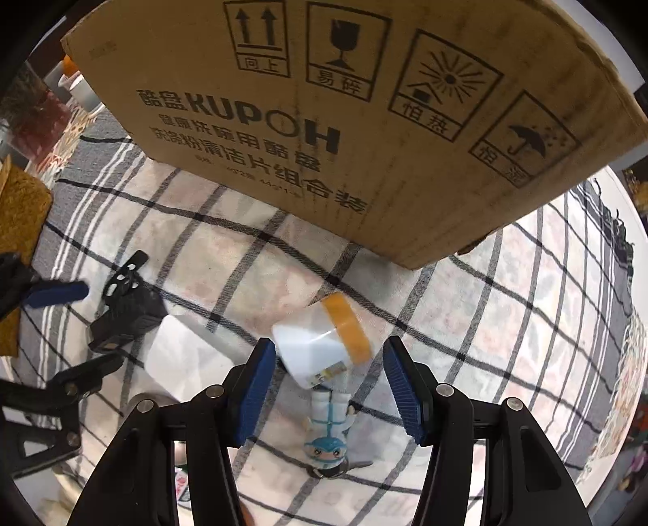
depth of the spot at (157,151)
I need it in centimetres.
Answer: 13 cm
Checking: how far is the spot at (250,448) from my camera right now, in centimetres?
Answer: 13 cm
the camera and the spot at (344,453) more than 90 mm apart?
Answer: yes
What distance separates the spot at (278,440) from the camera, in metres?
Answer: 0.14 m
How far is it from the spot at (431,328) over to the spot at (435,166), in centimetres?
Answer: 12 cm
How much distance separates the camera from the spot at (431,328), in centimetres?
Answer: 15 cm
